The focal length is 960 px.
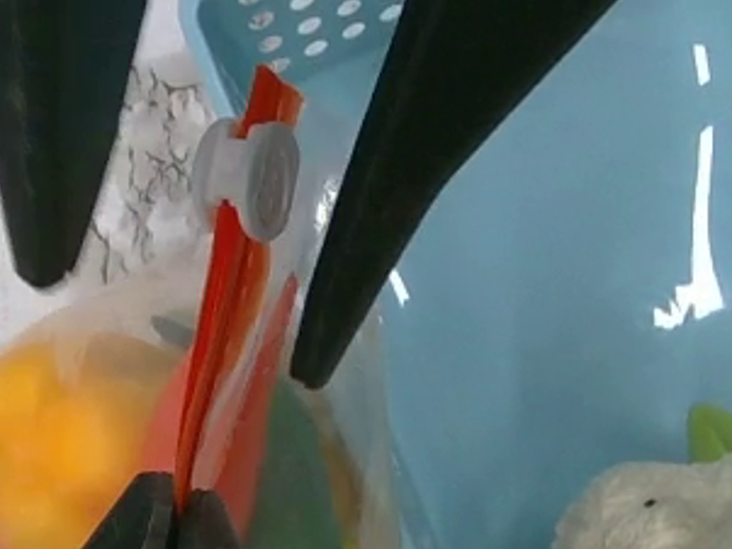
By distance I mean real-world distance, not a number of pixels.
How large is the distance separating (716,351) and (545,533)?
85 mm

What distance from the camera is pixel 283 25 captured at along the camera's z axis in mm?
335

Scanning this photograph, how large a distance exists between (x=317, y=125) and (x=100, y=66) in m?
0.264

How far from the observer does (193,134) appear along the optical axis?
38.1 cm

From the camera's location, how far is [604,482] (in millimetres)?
275

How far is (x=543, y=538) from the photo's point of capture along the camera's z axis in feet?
1.096

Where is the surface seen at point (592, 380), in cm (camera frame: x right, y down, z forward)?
(7.8, 3.8, 34.5)

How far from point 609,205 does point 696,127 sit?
40 mm

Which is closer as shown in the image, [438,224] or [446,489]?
[446,489]

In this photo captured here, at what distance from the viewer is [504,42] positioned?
8.1 cm

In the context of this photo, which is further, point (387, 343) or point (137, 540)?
point (387, 343)

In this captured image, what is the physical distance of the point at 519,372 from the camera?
0.347 m

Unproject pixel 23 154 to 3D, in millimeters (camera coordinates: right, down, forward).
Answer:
(-37, -13, 101)

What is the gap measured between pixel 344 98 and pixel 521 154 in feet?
0.225

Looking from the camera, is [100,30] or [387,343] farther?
[387,343]

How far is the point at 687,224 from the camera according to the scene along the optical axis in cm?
35.5

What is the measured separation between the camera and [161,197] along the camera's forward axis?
376 mm

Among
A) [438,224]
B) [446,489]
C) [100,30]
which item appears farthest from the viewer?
[438,224]

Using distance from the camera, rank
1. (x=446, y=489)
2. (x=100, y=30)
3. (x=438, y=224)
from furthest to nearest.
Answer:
(x=438, y=224)
(x=446, y=489)
(x=100, y=30)

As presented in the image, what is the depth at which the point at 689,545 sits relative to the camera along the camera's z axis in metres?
0.244

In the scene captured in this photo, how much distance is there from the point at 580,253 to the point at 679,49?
0.081 m

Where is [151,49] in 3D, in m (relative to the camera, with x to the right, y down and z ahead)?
(-0.087, -0.091, 0.390)

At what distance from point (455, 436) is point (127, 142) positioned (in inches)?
6.82
